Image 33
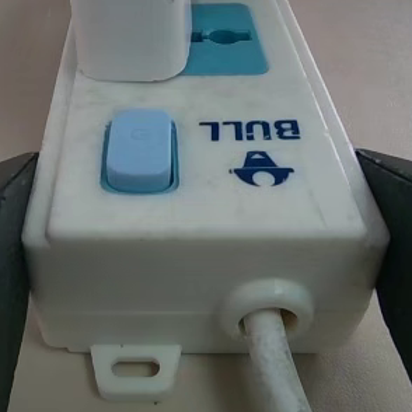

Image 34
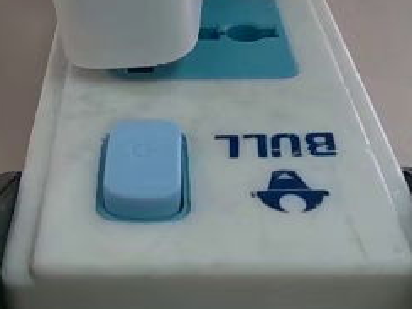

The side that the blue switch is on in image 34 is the left.
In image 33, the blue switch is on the left.
